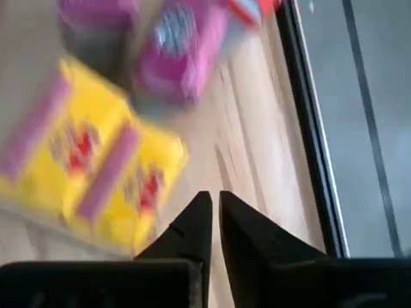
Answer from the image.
| viewer distance to the yellow boxes at column 87, row 167 | 13.0 cm. |
| point column 91, row 120 z distance from camera | 12.9 cm. |
| line length the yellow boxes at column 87, row 167 to point column 287, row 121 | 32.3 cm. |
| viewer distance to point column 71, row 129 | 12.5 cm. |
| point column 287, row 121 depth value | 39.8 cm. |
| measured depth of point column 373, row 34 | 177.7 cm. |
| point column 384, row 139 range from camera | 177.1 cm. |
